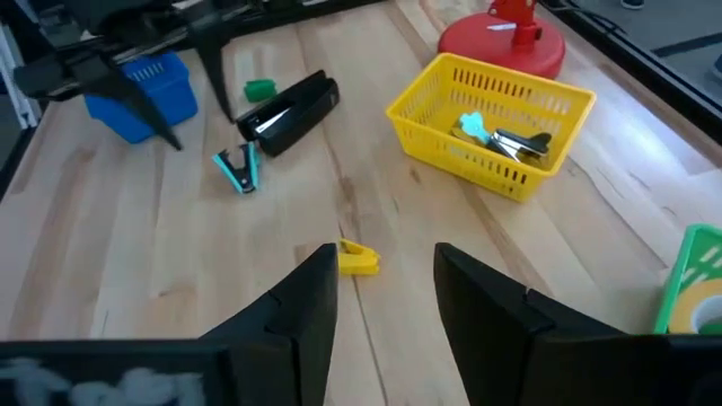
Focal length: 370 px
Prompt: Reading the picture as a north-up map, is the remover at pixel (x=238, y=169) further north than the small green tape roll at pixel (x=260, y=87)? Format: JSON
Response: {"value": "no"}

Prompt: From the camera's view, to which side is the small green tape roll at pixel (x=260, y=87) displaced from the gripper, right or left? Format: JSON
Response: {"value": "left"}

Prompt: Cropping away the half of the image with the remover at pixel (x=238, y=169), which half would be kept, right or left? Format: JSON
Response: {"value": "right"}

